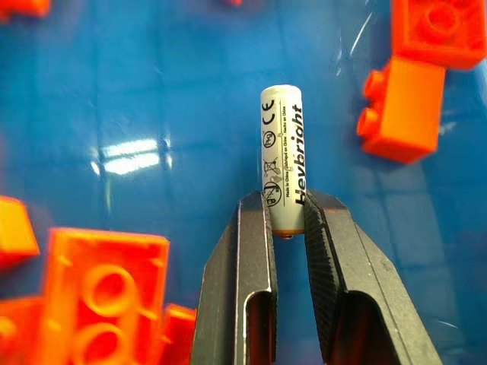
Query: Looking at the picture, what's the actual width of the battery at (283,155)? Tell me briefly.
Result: 14 mm wide.
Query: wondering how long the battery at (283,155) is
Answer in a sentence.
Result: I'd guess 49 mm.
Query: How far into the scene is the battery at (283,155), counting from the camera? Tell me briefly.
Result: 97 mm from the camera.
